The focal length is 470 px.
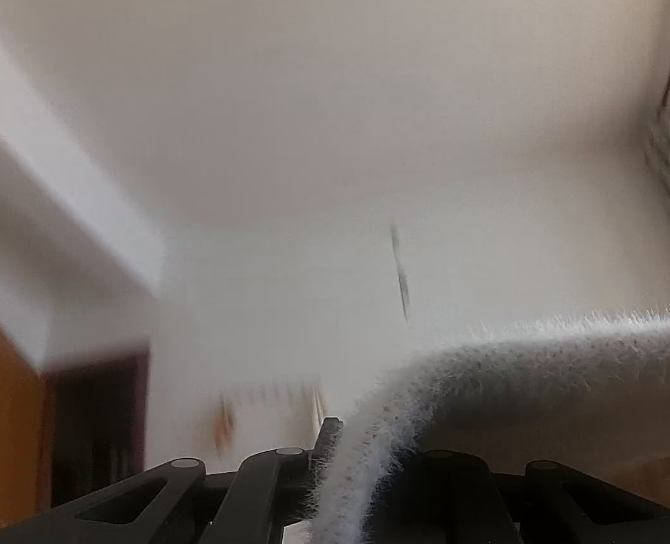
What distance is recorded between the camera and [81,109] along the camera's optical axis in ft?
5.503

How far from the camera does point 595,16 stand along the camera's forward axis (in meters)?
1.445

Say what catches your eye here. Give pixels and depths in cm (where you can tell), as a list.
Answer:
- white ceiling (328, 93): 176.1 cm
- fuzzy white garment (583, 372)
- orange-brown door (4, 410): 173.5 cm

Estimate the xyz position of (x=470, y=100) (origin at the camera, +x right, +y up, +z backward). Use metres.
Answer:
(0.543, 0.712, -1.804)

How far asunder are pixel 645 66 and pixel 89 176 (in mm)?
2449

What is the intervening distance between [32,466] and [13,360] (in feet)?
1.754

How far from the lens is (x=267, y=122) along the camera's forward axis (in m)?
1.857

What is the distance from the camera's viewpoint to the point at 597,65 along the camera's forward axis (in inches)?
63.83

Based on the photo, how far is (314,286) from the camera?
2.045 m

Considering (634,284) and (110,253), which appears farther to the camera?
(110,253)

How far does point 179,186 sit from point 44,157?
666mm

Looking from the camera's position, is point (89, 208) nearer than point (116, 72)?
No

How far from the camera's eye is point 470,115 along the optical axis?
1863mm

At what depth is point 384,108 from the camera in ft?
6.013

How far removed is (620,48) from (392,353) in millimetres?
1589

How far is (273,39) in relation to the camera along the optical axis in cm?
155.5

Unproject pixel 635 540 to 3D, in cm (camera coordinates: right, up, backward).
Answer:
(4.8, -4.2, -5.6)
